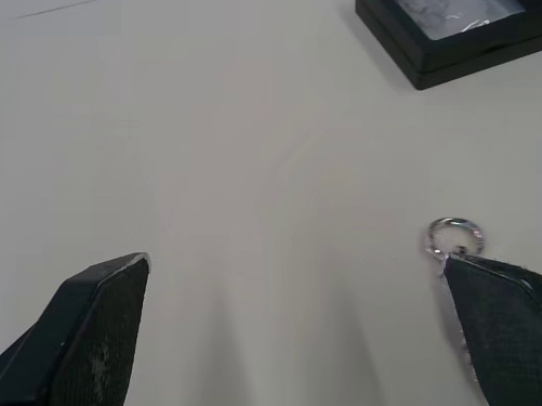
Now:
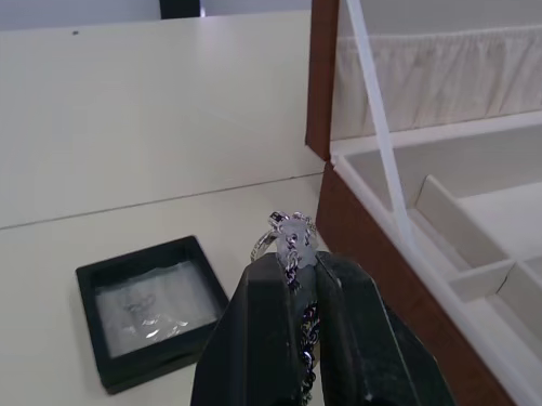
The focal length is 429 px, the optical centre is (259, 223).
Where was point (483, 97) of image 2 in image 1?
out of view
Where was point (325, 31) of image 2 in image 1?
out of view
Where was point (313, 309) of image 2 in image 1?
on the gripper
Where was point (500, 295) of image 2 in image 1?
out of view
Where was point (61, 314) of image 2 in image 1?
[344, 25]
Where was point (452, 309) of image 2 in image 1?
out of view
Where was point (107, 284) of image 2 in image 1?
out of view
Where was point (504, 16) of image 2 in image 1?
out of view
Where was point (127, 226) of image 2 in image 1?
out of view
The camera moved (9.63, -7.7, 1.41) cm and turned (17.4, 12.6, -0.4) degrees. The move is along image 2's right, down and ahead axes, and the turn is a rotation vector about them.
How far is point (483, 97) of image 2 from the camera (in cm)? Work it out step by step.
Same point in image 1: out of view, so can't triangulate
Estimated depth ≈ 28.8 cm
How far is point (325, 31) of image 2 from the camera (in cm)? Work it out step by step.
Same point in image 1: out of view, so can't triangulate
Estimated depth ≈ 21.7 cm
